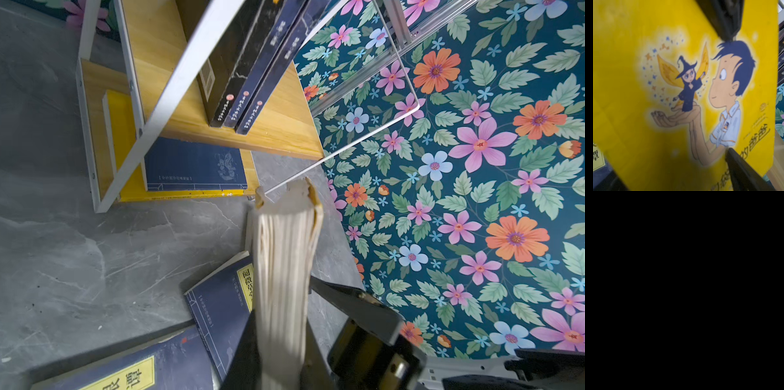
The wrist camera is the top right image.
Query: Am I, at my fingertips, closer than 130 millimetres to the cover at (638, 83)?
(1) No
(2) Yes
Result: (2) Yes
